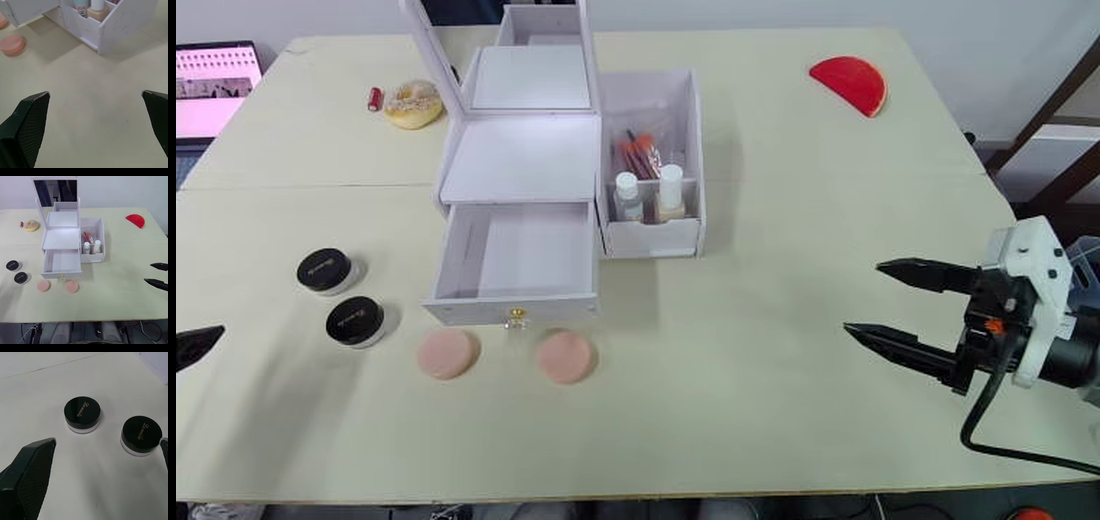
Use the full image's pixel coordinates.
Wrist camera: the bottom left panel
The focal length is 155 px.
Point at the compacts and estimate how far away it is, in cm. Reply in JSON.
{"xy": [82, 412], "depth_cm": 21.7}
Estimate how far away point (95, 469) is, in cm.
19.5
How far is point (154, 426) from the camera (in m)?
0.20
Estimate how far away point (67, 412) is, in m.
0.22
